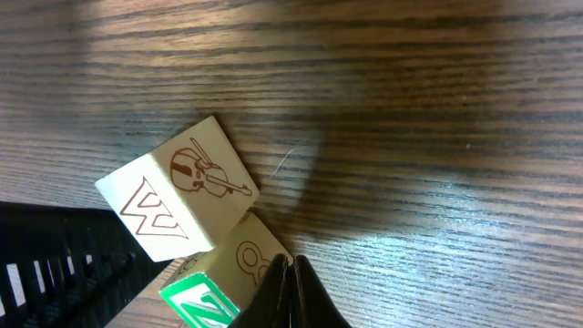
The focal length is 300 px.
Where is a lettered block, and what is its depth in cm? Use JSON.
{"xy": [180, 194], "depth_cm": 7.4}
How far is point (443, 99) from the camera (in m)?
0.069
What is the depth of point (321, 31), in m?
0.072
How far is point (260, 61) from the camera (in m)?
0.081
